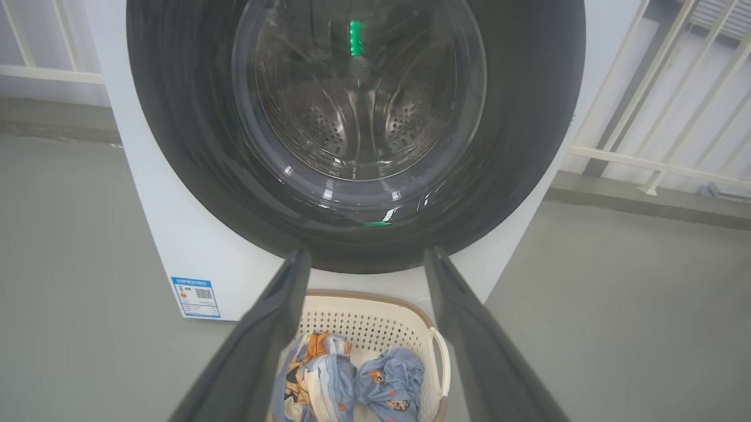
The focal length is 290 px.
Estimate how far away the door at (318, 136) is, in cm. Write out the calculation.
True size ≈ 46.1 cm
Edges: (154, 136), (564, 136)
Size in the image = 564 - 154 = 410 px
Depth = focal length * true size / size in the image = 290 * 46.1 / 410 = 32.6 cm
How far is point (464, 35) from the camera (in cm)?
31.5
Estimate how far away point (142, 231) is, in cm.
71.4
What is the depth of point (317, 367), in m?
0.42
